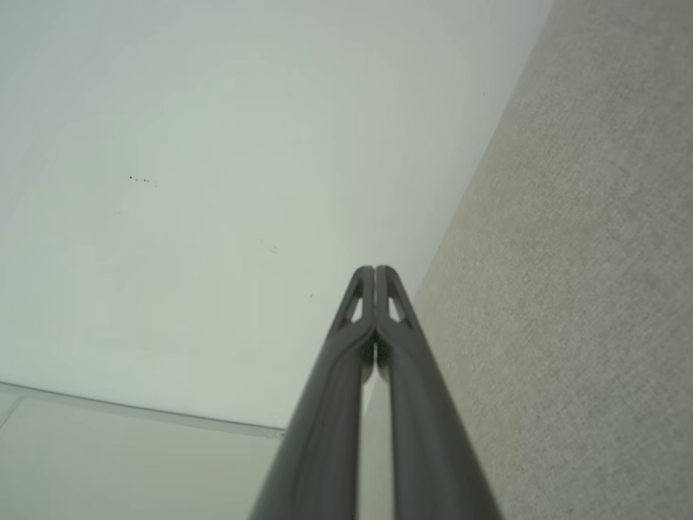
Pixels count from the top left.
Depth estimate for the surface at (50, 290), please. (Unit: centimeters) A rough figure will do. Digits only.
82
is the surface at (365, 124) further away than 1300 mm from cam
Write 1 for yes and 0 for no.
0
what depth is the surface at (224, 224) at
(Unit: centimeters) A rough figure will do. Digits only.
68
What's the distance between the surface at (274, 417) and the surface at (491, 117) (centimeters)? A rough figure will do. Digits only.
96
